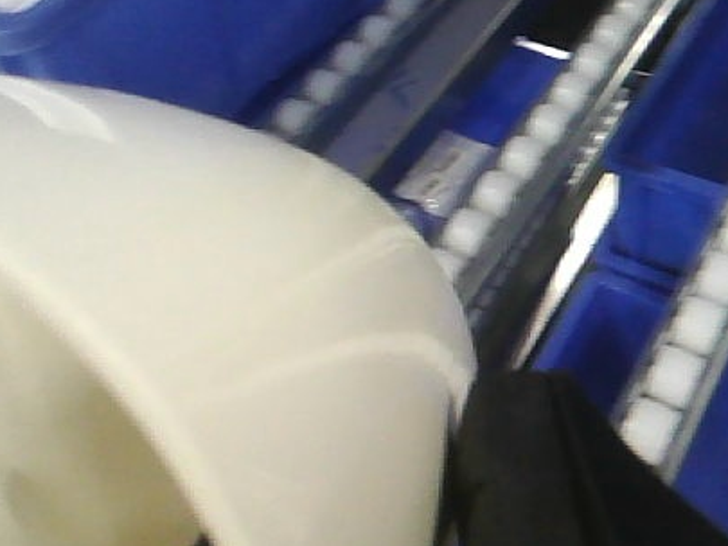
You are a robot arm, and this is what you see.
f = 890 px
From where the picture was taken, the cream-white plastic tub @ x=121, y=334 is about 7.7 cm away.
From where the picture was taken, the spot at x=513, y=430 is about 9.9 cm away.
From where the picture was taken, the spot at x=408, y=72 is about 58.8 cm away.
From where the picture was taken, the spot at x=42, y=0 is about 46.3 cm away.
From where the picture was taken, the spot at x=694, y=527 is about 7.9 cm away.
From where the picture was taken, the spot at x=266, y=151 is about 12.4 cm away.
Relative to the camera, the spot at x=204, y=390 sits at a depth of 7.9 cm.
From where the picture was taken, the spot at x=35, y=164 is about 9.1 cm away.
